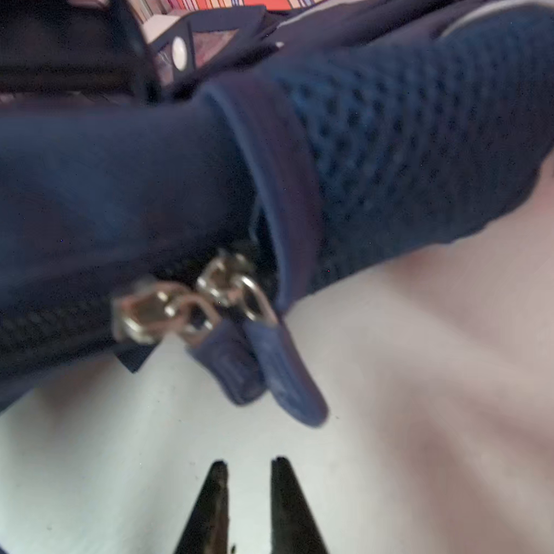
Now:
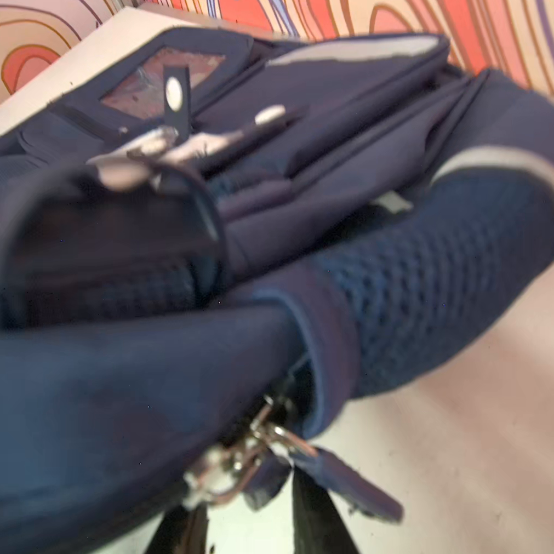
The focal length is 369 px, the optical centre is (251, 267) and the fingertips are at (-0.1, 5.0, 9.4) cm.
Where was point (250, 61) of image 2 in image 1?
[262, 26]
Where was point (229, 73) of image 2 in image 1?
[241, 39]
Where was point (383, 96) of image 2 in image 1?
[384, 12]
